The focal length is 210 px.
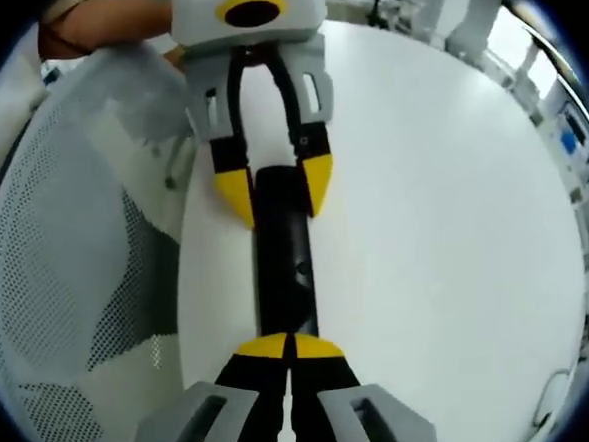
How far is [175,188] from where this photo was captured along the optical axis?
1133 mm

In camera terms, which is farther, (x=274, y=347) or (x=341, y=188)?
(x=341, y=188)

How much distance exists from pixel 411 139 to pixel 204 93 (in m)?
0.221

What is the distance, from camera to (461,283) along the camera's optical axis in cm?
15.0

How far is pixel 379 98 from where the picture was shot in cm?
23.9

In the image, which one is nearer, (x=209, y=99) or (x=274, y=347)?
(x=274, y=347)

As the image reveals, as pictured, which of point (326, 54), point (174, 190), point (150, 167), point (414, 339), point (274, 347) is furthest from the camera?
point (174, 190)

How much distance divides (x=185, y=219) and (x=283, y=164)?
0.100 meters

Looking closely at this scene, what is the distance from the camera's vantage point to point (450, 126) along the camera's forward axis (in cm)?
23.2

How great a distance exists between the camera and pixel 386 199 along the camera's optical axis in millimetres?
179

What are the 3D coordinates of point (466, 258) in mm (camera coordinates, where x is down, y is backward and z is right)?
(35, -159, 174)

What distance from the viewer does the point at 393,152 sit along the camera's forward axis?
20.1 centimetres

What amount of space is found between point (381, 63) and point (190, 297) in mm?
457

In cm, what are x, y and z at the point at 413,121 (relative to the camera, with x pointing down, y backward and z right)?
(-13.2, -22.5, 15.7)

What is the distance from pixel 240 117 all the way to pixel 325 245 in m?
0.113

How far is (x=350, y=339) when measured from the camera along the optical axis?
13.5 cm

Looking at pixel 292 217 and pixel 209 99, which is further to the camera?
pixel 292 217

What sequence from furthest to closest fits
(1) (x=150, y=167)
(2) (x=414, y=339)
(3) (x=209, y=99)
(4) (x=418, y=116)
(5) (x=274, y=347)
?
(1) (x=150, y=167)
(4) (x=418, y=116)
(2) (x=414, y=339)
(3) (x=209, y=99)
(5) (x=274, y=347)

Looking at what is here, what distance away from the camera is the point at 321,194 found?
0.148m

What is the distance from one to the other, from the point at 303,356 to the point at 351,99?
27.4 centimetres

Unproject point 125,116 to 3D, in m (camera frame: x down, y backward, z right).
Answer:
(-0.469, -0.616, -0.725)

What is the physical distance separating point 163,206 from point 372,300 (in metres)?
1.216

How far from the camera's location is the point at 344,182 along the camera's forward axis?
0.183 metres
